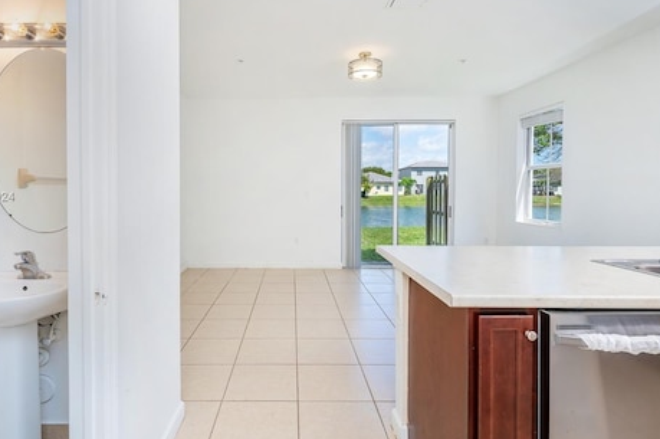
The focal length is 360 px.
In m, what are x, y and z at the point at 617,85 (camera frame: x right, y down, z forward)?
(2.66, -1.27, 3.63)

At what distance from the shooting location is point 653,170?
3348mm

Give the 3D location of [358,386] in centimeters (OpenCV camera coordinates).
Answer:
(15, 100, 228)

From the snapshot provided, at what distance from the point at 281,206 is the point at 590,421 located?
14.7 ft

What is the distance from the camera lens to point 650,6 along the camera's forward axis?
9.39 feet

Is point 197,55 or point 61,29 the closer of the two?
point 61,29

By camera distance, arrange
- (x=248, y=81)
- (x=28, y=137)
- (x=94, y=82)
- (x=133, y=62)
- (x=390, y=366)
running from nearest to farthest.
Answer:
(x=94, y=82)
(x=133, y=62)
(x=28, y=137)
(x=390, y=366)
(x=248, y=81)

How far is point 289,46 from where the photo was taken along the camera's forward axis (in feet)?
10.9

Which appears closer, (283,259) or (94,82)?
(94,82)

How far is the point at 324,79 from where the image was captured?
14.4 ft

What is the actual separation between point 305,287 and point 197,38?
2962 mm

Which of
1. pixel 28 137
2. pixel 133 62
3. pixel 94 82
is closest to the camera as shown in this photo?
pixel 94 82

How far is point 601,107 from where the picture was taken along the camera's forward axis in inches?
150

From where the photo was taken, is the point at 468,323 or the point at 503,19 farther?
the point at 503,19

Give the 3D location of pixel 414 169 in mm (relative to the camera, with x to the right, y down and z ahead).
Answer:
(1248, -793, 5631)

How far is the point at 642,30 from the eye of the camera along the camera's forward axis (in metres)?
3.31

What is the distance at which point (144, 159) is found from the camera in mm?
1330

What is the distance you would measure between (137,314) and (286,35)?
2.67m

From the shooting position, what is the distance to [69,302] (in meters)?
1.06

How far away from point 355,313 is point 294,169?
248 cm

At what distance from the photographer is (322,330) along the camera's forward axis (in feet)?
10.2

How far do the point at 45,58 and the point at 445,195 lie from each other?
5.29 meters

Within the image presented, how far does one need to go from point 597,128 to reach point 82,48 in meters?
4.48
